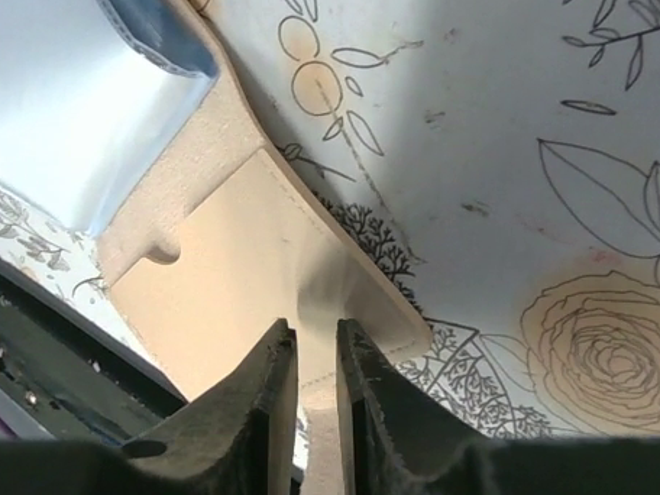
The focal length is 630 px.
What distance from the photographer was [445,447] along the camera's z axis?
0.074 metres

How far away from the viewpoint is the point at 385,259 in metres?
0.137

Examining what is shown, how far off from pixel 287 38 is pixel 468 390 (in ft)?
0.280

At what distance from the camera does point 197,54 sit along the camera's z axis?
13.2cm

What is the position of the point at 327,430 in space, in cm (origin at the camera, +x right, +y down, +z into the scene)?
(-0.1, 5.1, 17.5)

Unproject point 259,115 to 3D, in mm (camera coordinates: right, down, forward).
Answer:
(-15, -29, 138)

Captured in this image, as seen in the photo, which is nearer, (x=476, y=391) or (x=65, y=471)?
(x=65, y=471)

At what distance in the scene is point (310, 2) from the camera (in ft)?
0.378

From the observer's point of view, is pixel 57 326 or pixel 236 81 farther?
pixel 57 326

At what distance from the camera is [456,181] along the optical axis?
11.5 centimetres

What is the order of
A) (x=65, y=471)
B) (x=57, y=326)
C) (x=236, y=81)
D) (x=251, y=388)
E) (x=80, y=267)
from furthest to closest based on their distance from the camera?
(x=57, y=326) → (x=80, y=267) → (x=236, y=81) → (x=251, y=388) → (x=65, y=471)

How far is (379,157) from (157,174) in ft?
0.220

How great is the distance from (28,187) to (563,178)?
0.153 metres

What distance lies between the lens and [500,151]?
10.7cm

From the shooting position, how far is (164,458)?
69 mm

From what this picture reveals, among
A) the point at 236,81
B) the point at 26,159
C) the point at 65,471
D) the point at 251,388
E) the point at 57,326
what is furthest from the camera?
the point at 57,326

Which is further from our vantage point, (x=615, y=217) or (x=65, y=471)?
(x=615, y=217)

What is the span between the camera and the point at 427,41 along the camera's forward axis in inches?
4.13

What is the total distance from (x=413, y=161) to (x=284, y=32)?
3.6 centimetres

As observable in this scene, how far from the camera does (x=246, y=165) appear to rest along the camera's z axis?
0.460 feet

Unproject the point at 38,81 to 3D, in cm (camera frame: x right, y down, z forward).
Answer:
(-7.2, -4.1, 15.4)

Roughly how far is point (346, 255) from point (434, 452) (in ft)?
0.229

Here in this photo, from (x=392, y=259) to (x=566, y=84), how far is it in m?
0.054
